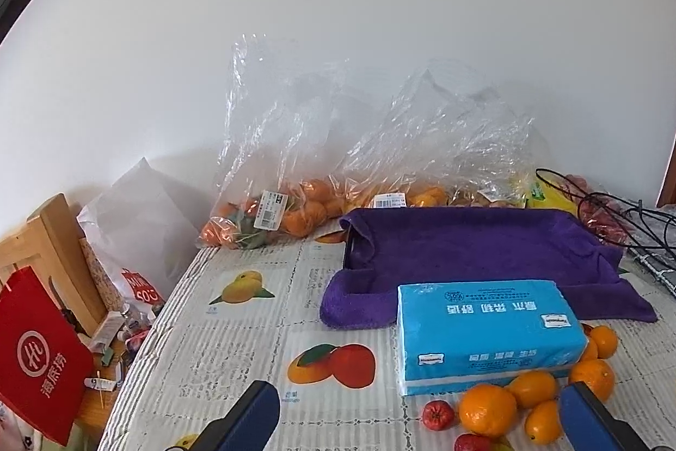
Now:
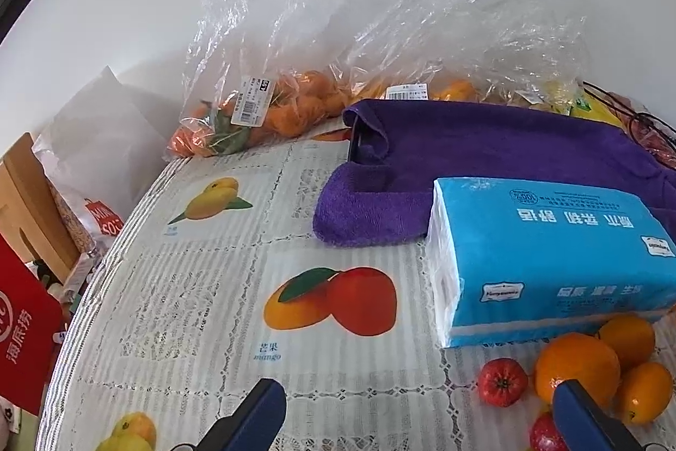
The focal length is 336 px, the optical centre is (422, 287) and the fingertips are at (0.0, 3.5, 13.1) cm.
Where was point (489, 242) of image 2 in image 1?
[423, 329]
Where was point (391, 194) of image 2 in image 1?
[371, 295]
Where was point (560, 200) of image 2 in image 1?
[481, 296]
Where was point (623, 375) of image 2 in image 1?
[525, 411]
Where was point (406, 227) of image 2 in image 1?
[383, 317]
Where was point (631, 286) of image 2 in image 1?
[526, 351]
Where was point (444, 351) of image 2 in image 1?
[404, 397]
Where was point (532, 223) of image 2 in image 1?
[455, 315]
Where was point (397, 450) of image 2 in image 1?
out of view
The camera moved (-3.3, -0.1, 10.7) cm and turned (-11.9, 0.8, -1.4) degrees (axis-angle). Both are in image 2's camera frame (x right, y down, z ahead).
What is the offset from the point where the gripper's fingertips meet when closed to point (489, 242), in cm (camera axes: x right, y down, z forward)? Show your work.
Same point in image 1: (423, 329)
Lens distortion: small
Without the rotation = (423, 329) rotated by (11.9, -0.8, 1.4) degrees = (418, 259)
Parallax in x = 418 - 489 = -71 px
Pixels from centre = 418 - 422 = -4 px
Depth = (focal length * move right - pixels from centre * move ahead) / parallax = (336 * (-3.3) - (-4) * 10.7) / (-71) = (-1108.8 - (-42.8)) / (-71) = -1066 / (-71) = 15.0 cm
Right of the camera = (x - centre x) * depth / focal length = (489 - 422) * 15.0 / 336 = 3.0 cm
Down from the camera = (y - centre y) * depth / focal length = (242 - 287) * 15.0 / 336 = -2.0 cm
From the fingertips = (right, down, depth) - fingertips = (3.0, -2.0, 15.0) - (0.0, 3.5, 13.1) = (3.0, -5.5, 1.9) cm
Would the fingertips close on that exact spot? no
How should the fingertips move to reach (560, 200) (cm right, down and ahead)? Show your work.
Same point in image 1: (481, 296)
Lens distortion: too large to triangulate
Estimated depth: about 18.0 cm
Right of the camera: about 8.1 cm
Down from the camera: about -5.1 cm
From the fingertips = (right, down, depth) - fingertips = (8.1, -5.1, 18.0) - (0.0, 3.5, 13.1) = (8.1, -8.6, 4.9) cm
Would the fingertips close on that exact spot? no
